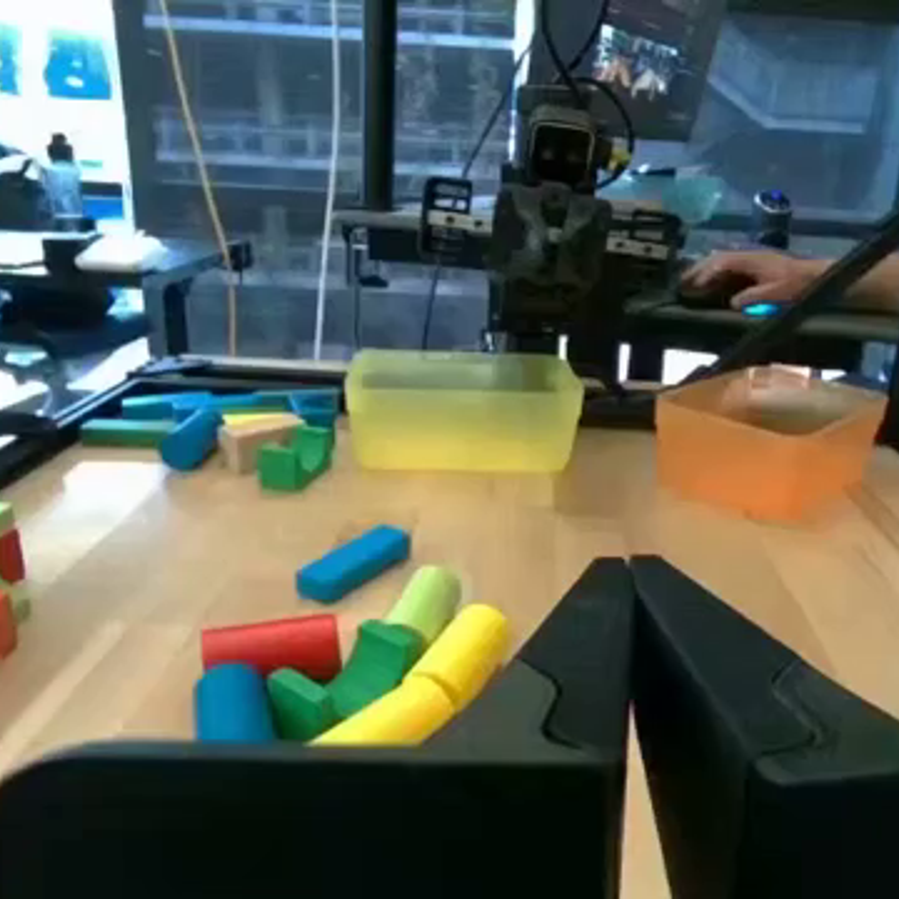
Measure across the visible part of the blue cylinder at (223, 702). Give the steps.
Physical span ≈ 2.7 cm
Edges: (196, 702), (265, 702)
Span in pixels = 265 − 196 = 69 px
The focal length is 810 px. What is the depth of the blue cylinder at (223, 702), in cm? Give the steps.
Distance from the camera = focal length × physical span ÷ span in pixels = 810 × 2.7 ÷ 69 = 31.7 cm
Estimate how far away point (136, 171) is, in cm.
317.2
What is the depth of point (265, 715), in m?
0.32
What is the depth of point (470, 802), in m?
0.04
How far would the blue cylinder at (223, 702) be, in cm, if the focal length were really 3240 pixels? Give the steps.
Distance from the camera = focal length × physical span ÷ span in pixels = 3240 × 2.7 ÷ 69 = 126.8 cm
